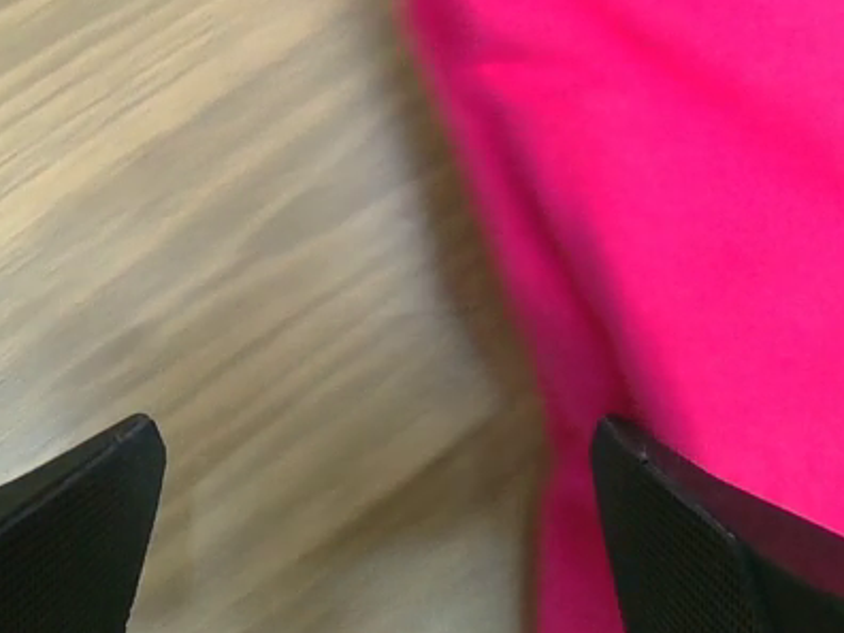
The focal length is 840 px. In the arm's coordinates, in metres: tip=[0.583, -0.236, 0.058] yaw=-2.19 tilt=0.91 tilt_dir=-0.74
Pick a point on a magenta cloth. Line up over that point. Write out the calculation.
Magenta cloth: pixel (753, 54)
Where the gripper would land: (357, 422)
Error right in the image ≈ 0.076 m
Error up in the image ≈ 0.074 m
Image right, in the arm's axes = (cos(yaw), sin(yaw)) = (cos(-2.19), sin(-2.19)) = (-0.580, -0.814)
Image up, in the arm's axes = (-sin(yaw), cos(yaw)) = (0.814, -0.580)
Move = error right × image right + error up × image up = 0.076 × (-0.580, -0.814) + 0.074 × (0.814, -0.580) = (0.016, -0.105) m
New position = tip + move = (0.583, -0.236) + (0.016, -0.105) = (0.599, -0.341) m
Length of the move = √(0.016² + (-0.105)²) = 0.106 m
Lined up before the move (within 0.02 m)? 0.106 ≥ 0.02, so no
